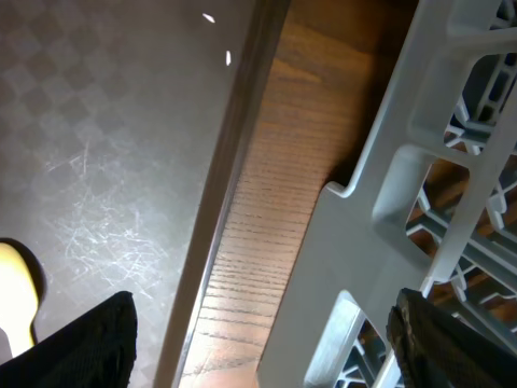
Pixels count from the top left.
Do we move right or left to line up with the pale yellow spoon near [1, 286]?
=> Left.
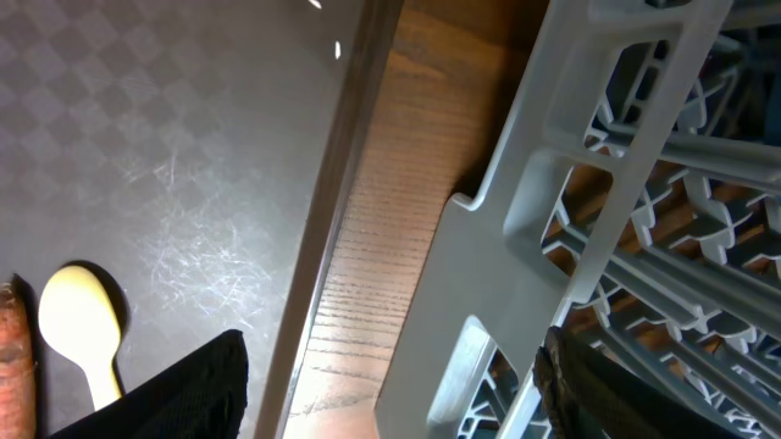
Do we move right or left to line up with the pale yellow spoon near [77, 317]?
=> Left.
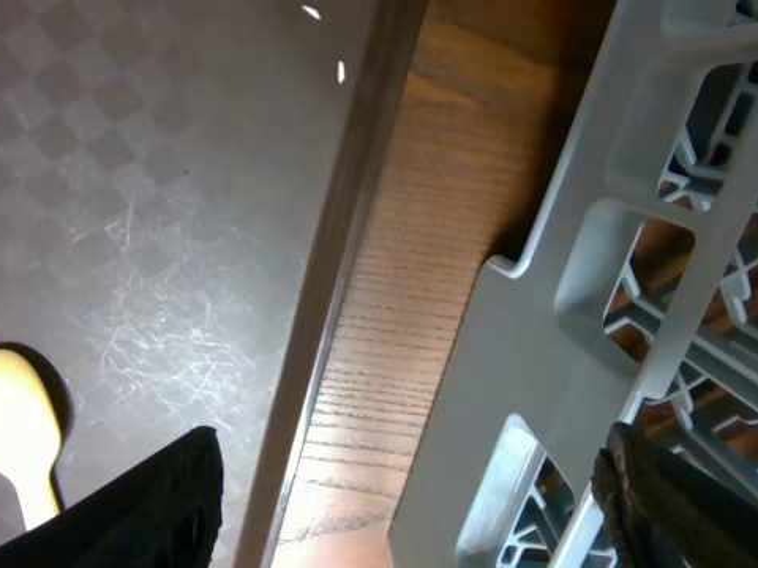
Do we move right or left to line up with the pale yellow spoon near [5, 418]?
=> Left.
